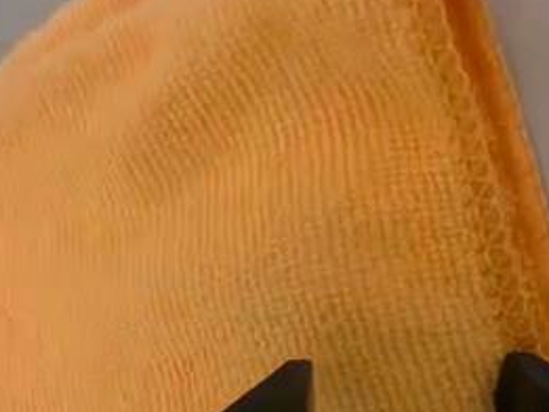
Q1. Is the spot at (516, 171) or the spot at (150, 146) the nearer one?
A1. the spot at (516, 171)

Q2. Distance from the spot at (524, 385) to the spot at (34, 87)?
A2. approximately 11.9 cm

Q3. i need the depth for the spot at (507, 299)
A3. approximately 10.8 cm

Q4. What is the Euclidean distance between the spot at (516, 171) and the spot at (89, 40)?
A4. approximately 9.2 cm

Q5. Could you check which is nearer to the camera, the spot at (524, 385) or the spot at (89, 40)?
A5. the spot at (524, 385)

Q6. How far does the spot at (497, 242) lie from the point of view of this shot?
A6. approximately 10.9 cm

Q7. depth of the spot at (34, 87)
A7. approximately 15.6 cm

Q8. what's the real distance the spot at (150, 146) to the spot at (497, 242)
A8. approximately 6.9 cm

